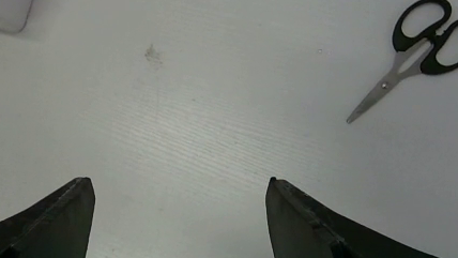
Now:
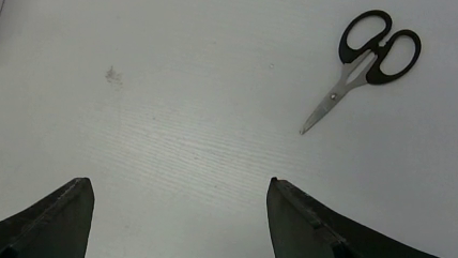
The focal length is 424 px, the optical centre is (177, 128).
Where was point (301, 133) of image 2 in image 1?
[348, 122]
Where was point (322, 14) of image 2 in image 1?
out of view
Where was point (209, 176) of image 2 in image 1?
[249, 161]
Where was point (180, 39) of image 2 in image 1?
[224, 19]
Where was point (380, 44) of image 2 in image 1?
[437, 32]
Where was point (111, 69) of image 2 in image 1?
[151, 47]
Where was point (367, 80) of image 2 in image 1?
[421, 70]
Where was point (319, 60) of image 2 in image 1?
[371, 47]
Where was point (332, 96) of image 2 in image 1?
[383, 85]
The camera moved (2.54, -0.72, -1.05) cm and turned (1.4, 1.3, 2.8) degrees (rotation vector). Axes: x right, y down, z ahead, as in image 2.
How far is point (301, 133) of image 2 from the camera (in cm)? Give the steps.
Match in image 1: (348, 122)
Lens distortion: small
Corrected for the turn = (348, 122) rotated by (-1.4, -1.3, -2.8) degrees = (337, 124)
Disparity in x = 337 - 301 = 36 px
Pixels from centre = 337 - 177 = 160 px
Depth = (focal length * move right - pixels from centre * move ahead) / disparity = (424 * 2.54 - 160 * (-1.05)) / 36 = (1076.96 - (-168)) / 36 = 1244.96 / 36 = 34.6 cm
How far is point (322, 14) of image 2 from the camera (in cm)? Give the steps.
Match in image 1: out of view, so can't triangulate
Depth by eye ~ 35.1 cm
